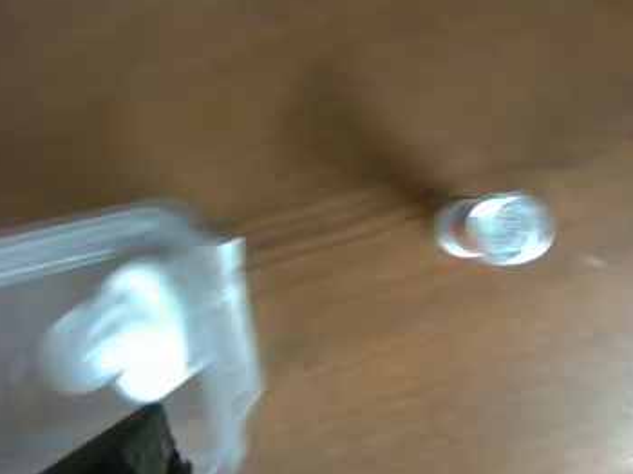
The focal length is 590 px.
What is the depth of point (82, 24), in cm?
36.6
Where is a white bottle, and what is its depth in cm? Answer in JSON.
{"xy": [109, 342], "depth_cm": 23.7}
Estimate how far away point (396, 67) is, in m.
0.36
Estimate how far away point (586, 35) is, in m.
0.36
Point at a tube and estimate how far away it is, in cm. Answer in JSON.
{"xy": [496, 228], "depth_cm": 22.2}
